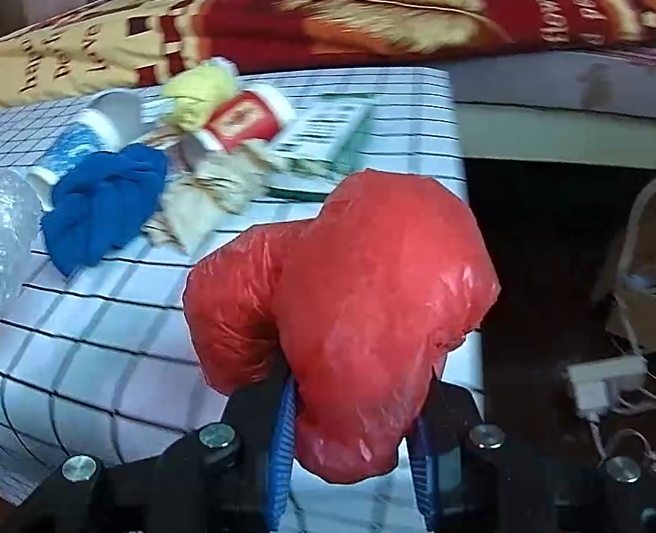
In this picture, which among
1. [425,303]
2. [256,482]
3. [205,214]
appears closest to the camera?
[256,482]

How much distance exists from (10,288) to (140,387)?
0.083 metres

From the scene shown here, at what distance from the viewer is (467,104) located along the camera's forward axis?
650mm

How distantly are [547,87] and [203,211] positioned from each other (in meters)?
0.563

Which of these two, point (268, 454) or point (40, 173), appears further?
point (40, 173)

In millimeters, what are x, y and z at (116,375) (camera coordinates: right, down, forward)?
(-114, 61, 226)

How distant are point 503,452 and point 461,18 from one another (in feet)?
2.085

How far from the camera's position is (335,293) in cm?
9.9

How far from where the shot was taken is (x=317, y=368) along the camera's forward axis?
0.306 ft

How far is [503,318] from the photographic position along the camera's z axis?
791 mm

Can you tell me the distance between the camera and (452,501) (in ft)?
0.230

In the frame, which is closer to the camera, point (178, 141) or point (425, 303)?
point (425, 303)

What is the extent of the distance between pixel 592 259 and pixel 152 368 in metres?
0.926

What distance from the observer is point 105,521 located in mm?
65

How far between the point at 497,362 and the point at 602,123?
43.6 centimetres

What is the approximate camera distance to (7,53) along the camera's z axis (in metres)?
0.708

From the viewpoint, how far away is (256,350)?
0.125 m

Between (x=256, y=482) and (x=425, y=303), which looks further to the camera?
(x=425, y=303)

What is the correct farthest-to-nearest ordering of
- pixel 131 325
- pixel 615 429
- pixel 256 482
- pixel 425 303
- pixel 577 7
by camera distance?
1. pixel 615 429
2. pixel 577 7
3. pixel 131 325
4. pixel 425 303
5. pixel 256 482

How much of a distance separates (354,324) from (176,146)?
1.100 ft

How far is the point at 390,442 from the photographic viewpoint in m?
0.089

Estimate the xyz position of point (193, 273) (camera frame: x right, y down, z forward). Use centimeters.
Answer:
(-4.0, 0.3, 13.3)

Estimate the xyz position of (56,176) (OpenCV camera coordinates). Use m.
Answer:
(-0.231, -0.071, 0.336)
